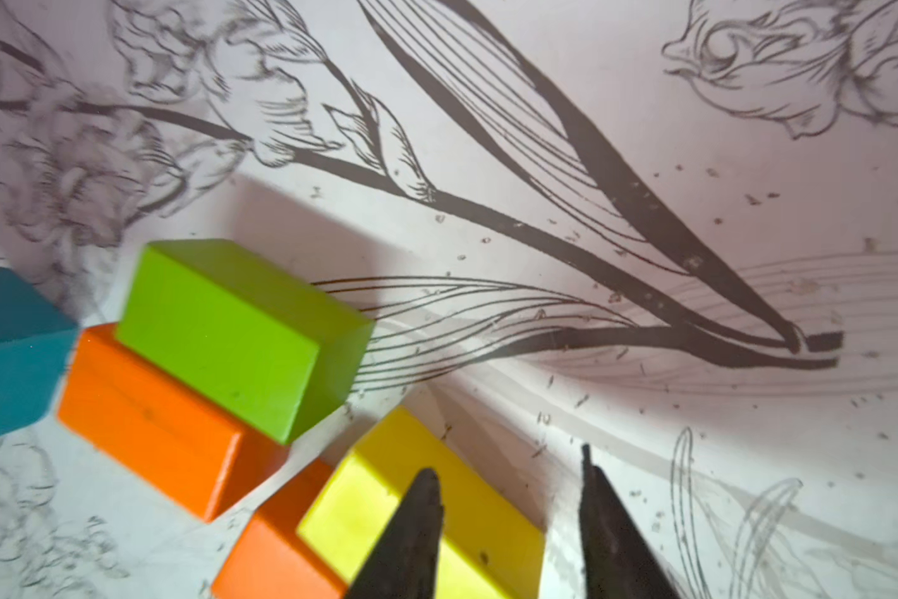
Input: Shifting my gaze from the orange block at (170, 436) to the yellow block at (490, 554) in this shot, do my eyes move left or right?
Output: Right
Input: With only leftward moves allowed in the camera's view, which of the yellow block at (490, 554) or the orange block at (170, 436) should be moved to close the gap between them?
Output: The yellow block
